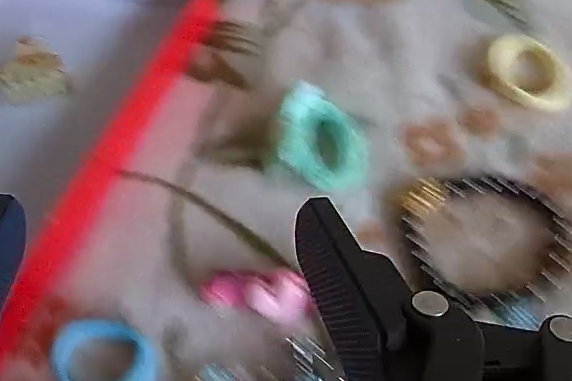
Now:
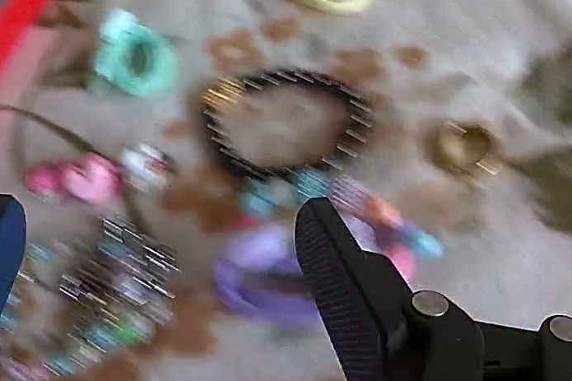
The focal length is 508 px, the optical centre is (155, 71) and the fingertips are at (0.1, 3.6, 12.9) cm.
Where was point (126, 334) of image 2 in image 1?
out of view
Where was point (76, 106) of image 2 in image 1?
[247, 192]
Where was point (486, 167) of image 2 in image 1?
out of view
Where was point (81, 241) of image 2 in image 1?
[266, 369]
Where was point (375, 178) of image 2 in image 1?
out of view
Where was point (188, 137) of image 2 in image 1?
[384, 248]
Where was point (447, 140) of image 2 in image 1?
out of view
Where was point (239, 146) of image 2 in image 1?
[441, 264]
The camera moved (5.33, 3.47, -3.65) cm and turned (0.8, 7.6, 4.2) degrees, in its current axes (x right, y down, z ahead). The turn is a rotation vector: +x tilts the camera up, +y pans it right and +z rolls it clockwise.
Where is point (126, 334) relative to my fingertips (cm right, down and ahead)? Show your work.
Same point in image 1: out of view, so can't triangulate
Estimated depth ≈ 15.3 cm
Right of the camera ≈ -1.0 cm
Down from the camera ≈ 8.8 cm
Offset = (right, down, depth) − fingertips = (-1.0, 8.8, 15.3) − (0.1, 3.6, 12.9) = (-1.1, 5.2, 2.4) cm
Between the fingers? no
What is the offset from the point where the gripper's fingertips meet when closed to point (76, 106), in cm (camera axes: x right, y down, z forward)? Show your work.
Same point in image 1: (247, 192)
Lens distortion: small
With the camera's turn undone = (247, 192) rotated by (-0.8, -7.6, -4.2) degrees = (188, 193)
Shift in x = 188 − 76 = 112 px
Pixels from centre = 188 − 155 = 33 px
Depth = (focal length × move right − pixels from centre × move ahead) / shift = (508 × 5.33 − 33 × (-3.65)) / 112 = (2707.64 − (-120.45)) / 112 = 2828.09 / 112 = 25.3 cm
Right of the camera = (x − centre x) × depth / focal length = (76 − 155) × 25.3 / 508 = -3.9 cm
Down from the camera = (y − centre y) × depth / focal length = (106 − 71) × 25.3 / 508 = 1.7 cm
Offset = (right, down, depth) − fingertips = (-3.9, 1.7, 25.3) − (0.1, 3.6, 12.9) = (-4.0, -1.9, 12.4) cm
Between the fingers? no
